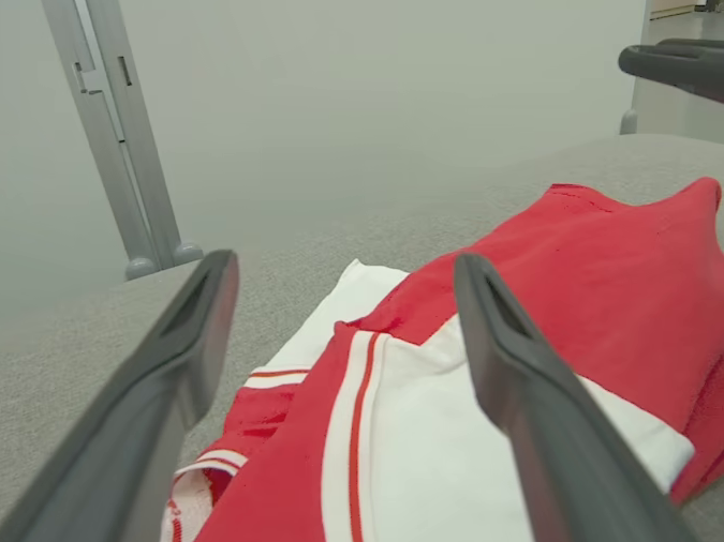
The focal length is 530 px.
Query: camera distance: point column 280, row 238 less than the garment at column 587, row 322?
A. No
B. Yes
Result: A. No
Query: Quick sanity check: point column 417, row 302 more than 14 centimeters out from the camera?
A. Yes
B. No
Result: A. Yes
